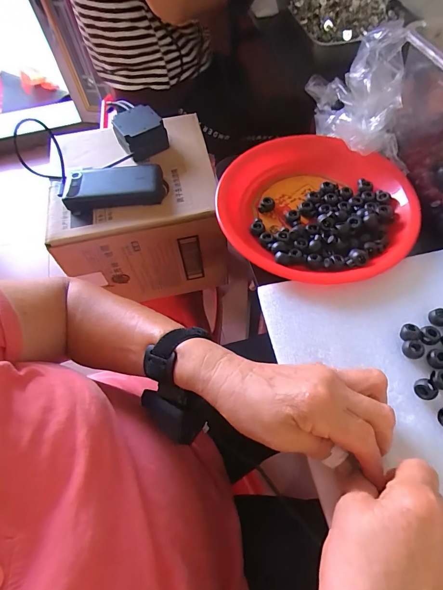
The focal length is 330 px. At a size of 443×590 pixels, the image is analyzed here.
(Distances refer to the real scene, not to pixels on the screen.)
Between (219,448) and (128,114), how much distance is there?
1.845 feet

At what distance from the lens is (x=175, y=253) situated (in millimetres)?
587

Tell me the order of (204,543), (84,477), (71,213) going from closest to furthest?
(84,477)
(204,543)
(71,213)

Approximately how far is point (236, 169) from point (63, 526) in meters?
0.40

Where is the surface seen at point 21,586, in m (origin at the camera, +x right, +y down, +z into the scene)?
(-0.107, 0.155, 0.176)

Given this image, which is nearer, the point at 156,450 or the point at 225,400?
the point at 225,400

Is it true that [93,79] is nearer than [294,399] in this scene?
No

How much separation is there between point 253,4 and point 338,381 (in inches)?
31.56

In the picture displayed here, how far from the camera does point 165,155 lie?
584 millimetres

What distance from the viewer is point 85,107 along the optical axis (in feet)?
4.74

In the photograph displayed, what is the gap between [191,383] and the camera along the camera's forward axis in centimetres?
27.5

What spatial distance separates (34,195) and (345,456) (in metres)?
1.75

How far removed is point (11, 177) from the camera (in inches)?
59.87

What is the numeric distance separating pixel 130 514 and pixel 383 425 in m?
0.20

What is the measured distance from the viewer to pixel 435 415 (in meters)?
0.28

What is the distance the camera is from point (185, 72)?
2.389 ft

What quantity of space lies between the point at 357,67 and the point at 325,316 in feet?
0.92

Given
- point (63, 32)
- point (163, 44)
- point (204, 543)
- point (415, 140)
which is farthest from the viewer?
point (63, 32)

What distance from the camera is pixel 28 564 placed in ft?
0.60

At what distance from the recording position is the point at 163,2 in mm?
654

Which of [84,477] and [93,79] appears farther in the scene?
[93,79]

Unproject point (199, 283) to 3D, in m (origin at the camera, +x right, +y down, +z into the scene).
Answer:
(-0.046, -0.024, 0.688)

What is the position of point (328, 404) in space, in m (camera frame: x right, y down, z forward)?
(0.074, 0.076, 0.227)
